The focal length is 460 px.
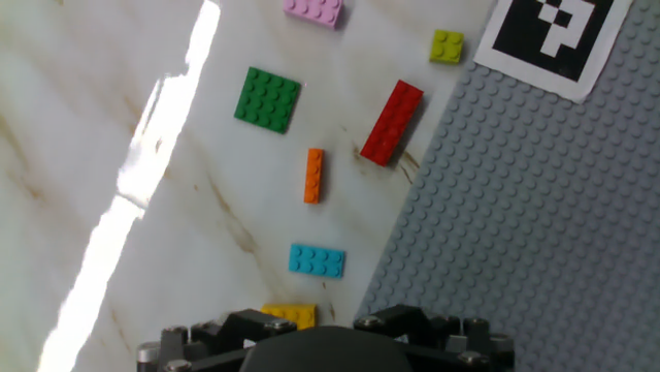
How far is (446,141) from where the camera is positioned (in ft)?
0.882

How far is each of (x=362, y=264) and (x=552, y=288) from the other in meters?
0.107

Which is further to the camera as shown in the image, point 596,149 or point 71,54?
point 71,54

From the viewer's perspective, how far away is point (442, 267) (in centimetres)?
27.0

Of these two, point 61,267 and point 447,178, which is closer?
point 447,178

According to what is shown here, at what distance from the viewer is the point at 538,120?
264mm

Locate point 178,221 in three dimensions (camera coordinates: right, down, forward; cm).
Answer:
(-9.6, 2.5, 28.9)

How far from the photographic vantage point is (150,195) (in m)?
0.291

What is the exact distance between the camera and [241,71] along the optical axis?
283mm

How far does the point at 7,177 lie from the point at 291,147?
186 millimetres

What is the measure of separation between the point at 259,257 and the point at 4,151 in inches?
7.09

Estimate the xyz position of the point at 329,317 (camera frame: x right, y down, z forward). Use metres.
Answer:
(-0.002, 0.082, 0.281)

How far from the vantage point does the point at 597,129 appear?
0.261 metres

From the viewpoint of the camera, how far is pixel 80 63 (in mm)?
294

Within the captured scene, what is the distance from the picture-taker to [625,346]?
0.260 meters

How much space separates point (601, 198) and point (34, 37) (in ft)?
1.167

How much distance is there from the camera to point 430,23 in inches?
10.61

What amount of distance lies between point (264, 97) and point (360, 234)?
0.100 metres

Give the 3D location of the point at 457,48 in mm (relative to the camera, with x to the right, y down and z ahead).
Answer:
(69, -74, 260)

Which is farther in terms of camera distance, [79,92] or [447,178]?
[79,92]

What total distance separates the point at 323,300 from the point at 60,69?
0.720 feet
